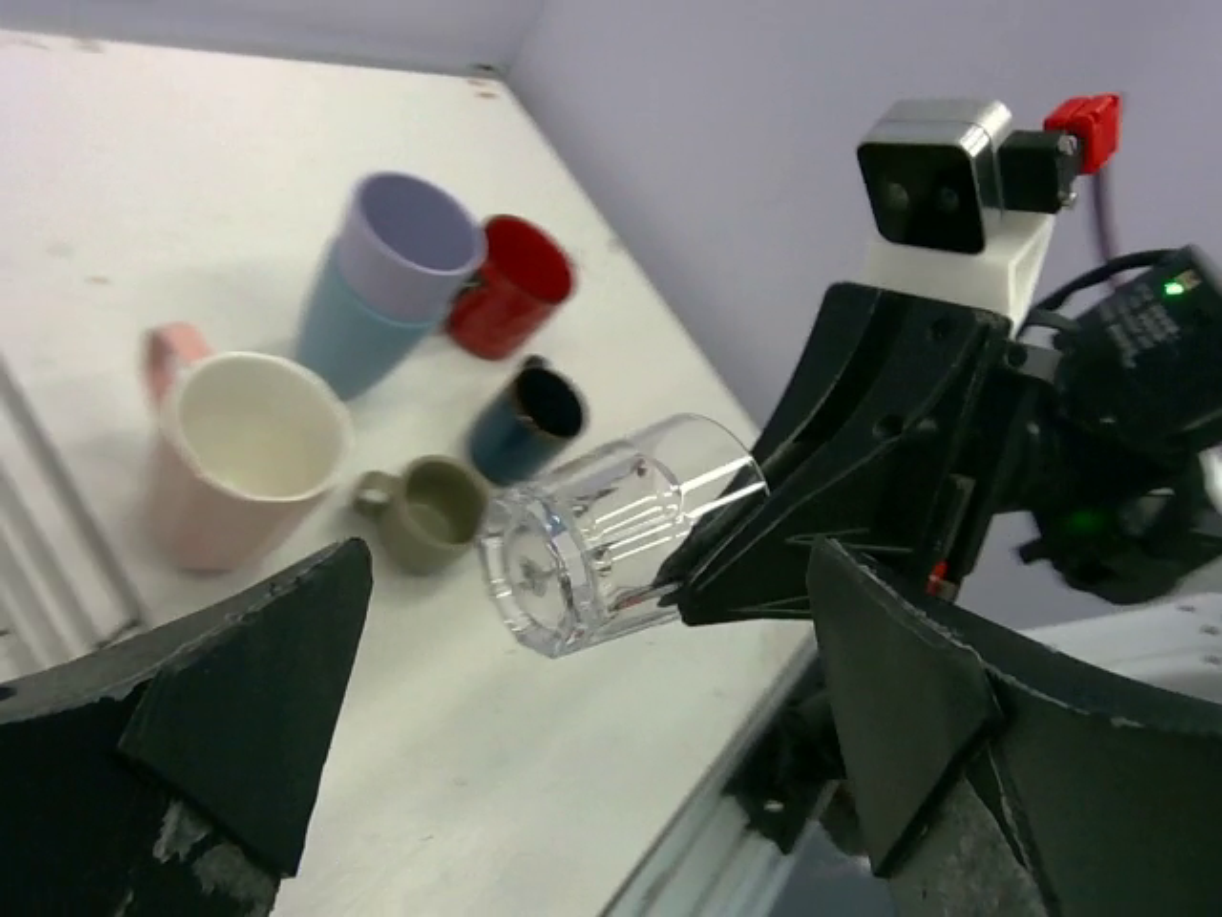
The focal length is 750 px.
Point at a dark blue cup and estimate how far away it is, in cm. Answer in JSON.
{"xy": [537, 415], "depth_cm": 56.4}
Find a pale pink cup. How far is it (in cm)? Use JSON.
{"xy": [252, 430], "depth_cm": 38.4}
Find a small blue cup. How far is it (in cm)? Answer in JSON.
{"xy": [350, 342], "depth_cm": 45.4}
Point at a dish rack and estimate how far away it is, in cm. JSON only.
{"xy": [69, 602], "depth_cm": 36.0}
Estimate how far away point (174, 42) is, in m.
0.611
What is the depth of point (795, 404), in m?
0.244
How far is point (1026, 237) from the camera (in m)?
0.232
